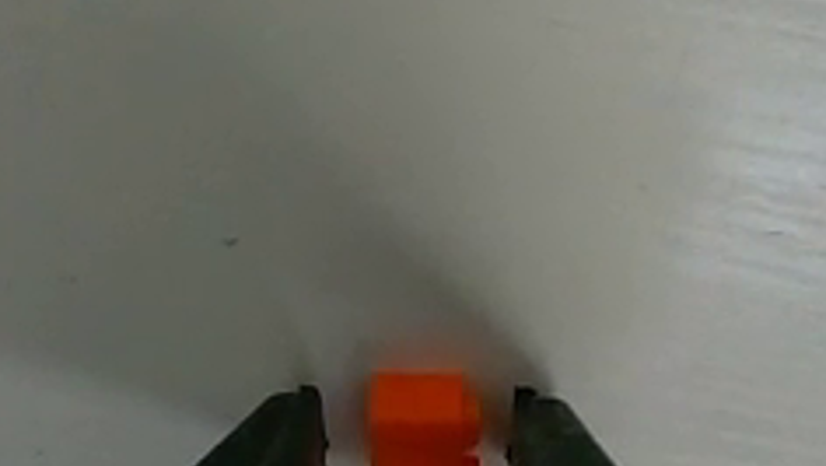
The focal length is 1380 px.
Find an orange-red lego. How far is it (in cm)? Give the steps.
Pixel: (421, 446)
Edge pixels: (365, 448), (481, 448)
Size in pixels = 481 - 365 = 116 px
Real size: about 1.2 cm
Distance from the camera = focal length * real size / size in pixels = 1380 * 1.2 / 116 = 14.3 cm
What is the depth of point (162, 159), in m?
0.131
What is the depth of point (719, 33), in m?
0.123
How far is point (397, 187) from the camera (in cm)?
13.2
